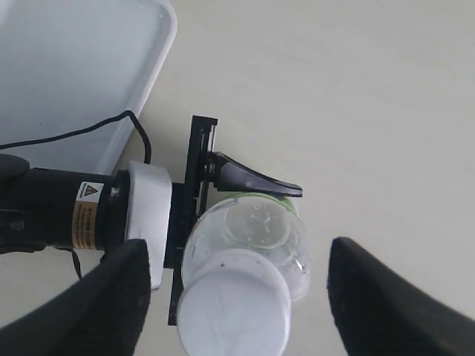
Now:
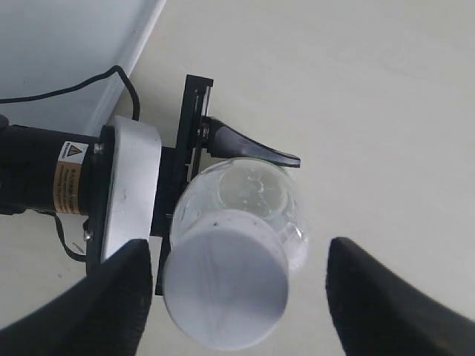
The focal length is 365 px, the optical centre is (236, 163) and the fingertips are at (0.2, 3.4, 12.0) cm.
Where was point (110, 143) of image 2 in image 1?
[125, 186]
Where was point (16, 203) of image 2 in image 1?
[38, 241]
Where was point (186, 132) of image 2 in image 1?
[194, 168]
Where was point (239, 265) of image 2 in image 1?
[243, 303]
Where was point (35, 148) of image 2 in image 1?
[55, 190]
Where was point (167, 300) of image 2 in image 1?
[180, 332]
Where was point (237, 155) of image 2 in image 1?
[242, 189]
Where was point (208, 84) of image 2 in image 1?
[213, 123]
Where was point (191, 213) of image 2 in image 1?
[200, 250]
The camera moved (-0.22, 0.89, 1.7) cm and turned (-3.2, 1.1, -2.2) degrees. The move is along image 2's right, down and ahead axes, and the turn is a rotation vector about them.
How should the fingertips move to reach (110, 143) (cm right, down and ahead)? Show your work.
In image 1: (125, 186)
Lens distortion: small
Without the rotation = (125, 186) rotated by (3.2, -1.1, 2.2) degrees = (117, 161)
Disparity in y = 161 - 143 = 18 px
Pixels from centre = 161 - 163 = -2 px
Depth = (focal length * move down - pixels from centre * move ahead) / disparity = (365 * 0.89 - (-2) * 1.7) / 18 = (324.85 - (-3.4)) / 18 = 328.25 / 18 = 18.2 cm
Right of the camera = (x - centre x) * depth / focal length = (110 - 236) * 18.2 / 365 = -6.3 cm
Down from the camera = (y - centre y) * depth / focal length = (143 - 163) * 18.2 / 365 = -1.0 cm
From the fingertips = (right, down, depth) - fingertips = (-6.3, -1.0, 18.2) - (0.2, 3.4, 12.0) = (-6.5, -4.4, 6.2) cm
Would closing now pinch that exact spot? no
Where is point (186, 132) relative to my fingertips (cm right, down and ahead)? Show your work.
In image 1: (194, 168)
Lens distortion: small
Without the rotation = (194, 168) rotated by (3.2, -1.1, 2.2) degrees = (187, 146)
Disparity in y = 146 - 132 = 14 px
Pixels from centre = 146 - 163 = -17 px
Depth = (focal length * move down - pixels from centre * move ahead) / disparity = (365 * 0.89 - (-17) * 1.7) / 14 = (324.85 - (-28.9)) / 14 = 353.75 / 14 = 25.3 cm
Right of the camera = (x - centre x) * depth / focal length = (186 - 236) * 25.3 / 365 = -3.5 cm
Down from the camera = (y - centre y) * depth / focal length = (132 - 163) * 25.3 / 365 = -2.1 cm
From the fingertips = (right, down, depth) - fingertips = (-3.5, -2.1, 25.3) - (0.2, 3.4, 12.0) = (-3.7, -5.5, 13.3) cm
Would closing now pinch that exact spot? no
